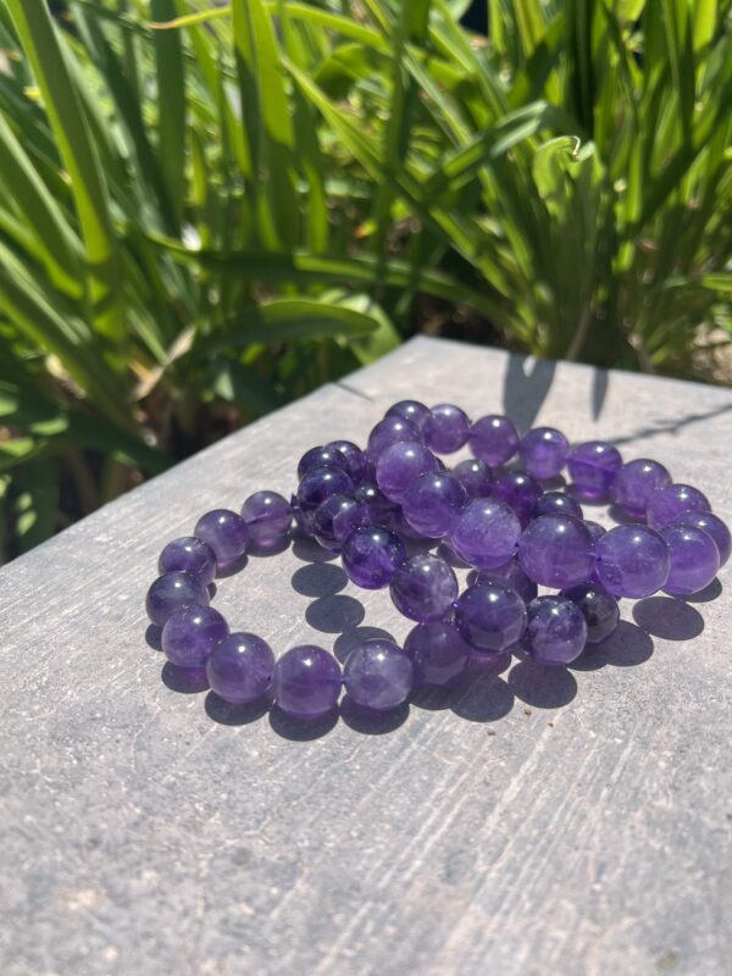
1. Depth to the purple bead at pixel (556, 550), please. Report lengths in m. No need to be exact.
About 0.23m.
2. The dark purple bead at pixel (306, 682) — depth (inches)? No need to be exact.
8in.
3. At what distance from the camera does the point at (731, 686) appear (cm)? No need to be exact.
It's 22cm away.
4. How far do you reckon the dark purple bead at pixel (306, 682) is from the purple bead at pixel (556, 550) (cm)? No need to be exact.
Approximately 5cm.
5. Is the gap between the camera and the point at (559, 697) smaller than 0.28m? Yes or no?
Yes
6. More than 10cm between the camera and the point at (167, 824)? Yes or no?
Yes
